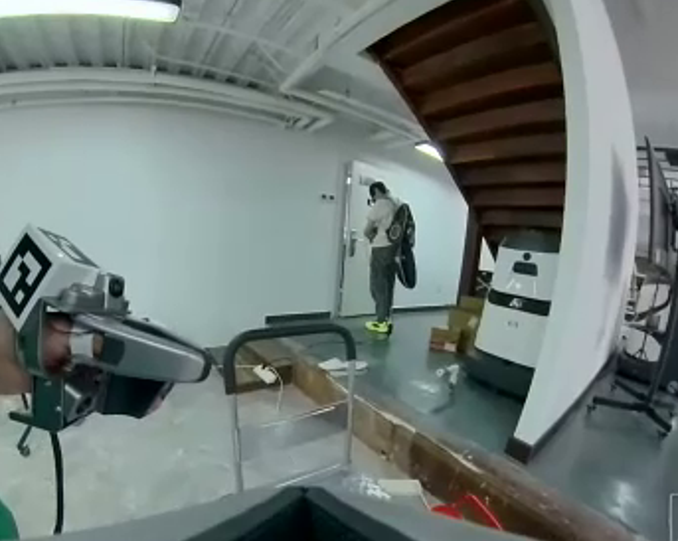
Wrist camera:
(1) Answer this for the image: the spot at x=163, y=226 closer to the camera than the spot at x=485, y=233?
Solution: yes
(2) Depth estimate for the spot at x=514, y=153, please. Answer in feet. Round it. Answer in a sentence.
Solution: That's 8 feet.
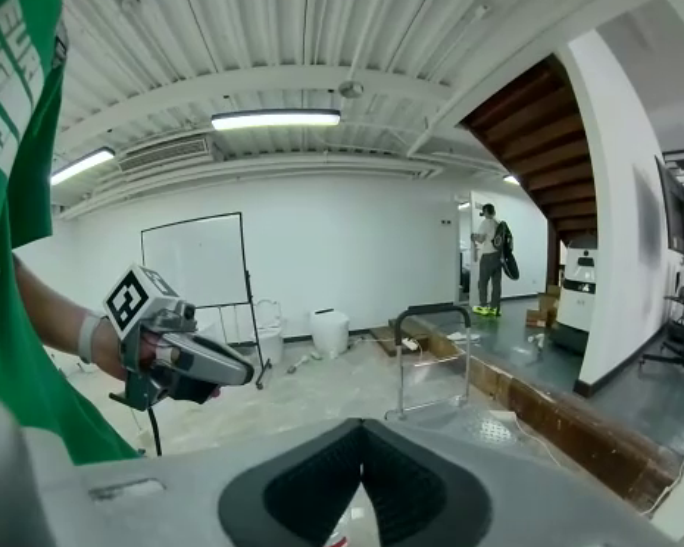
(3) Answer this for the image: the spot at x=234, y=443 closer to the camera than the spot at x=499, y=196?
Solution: yes
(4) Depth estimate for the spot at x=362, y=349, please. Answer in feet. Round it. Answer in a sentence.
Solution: That's 9 feet.
